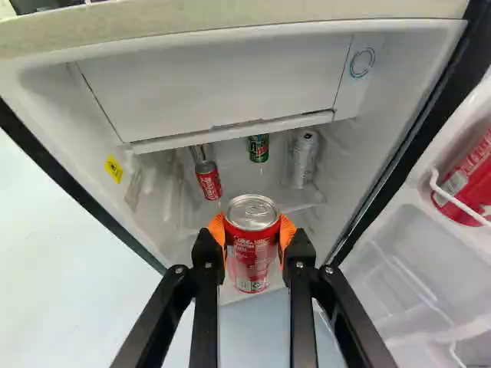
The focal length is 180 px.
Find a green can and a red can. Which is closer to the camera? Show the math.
Green can: pixel (258, 148), depth ~ 60.5 cm
Red can: pixel (252, 245), depth ~ 16.3 cm
Comparison: 16.3 < 60.5
Closer to the camera: red can
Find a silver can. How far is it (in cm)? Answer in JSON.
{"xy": [304, 161], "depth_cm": 46.7}
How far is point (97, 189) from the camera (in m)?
0.211
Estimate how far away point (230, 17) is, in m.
0.130
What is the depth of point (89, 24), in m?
0.114
